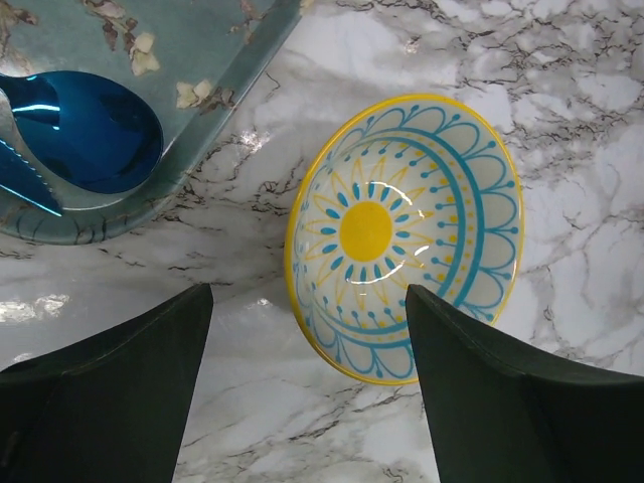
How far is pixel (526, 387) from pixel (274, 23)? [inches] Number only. 6.8
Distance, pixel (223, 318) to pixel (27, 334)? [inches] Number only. 3.1
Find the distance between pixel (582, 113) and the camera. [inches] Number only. 10.9
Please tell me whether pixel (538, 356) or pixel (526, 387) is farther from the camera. pixel (538, 356)
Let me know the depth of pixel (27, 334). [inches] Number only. 6.1
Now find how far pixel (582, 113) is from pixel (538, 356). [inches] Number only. 10.4
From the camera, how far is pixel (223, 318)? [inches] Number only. 7.4
